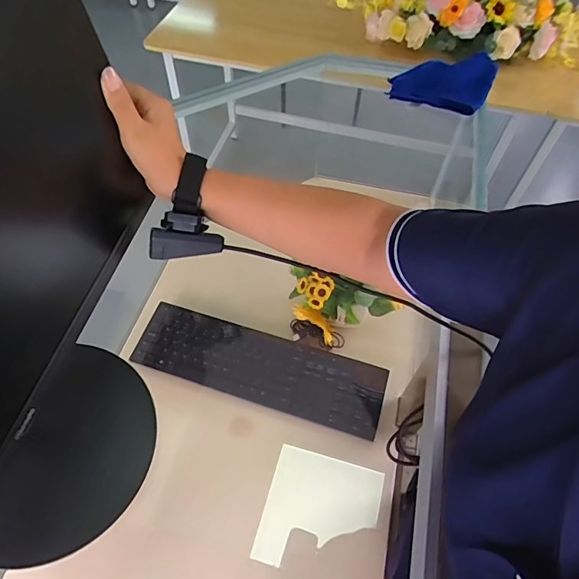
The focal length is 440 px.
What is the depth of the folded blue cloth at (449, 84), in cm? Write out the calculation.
Edge pixels: (388, 92), (496, 75)
Physical span ≈ 18.7 cm
Span in the image = √((496 − 388)² + (92 − 75)²) = 109 px
Depth = focal length × physical span ÷ span in the image = 440 × 18.7 ÷ 109 = 75.5 cm
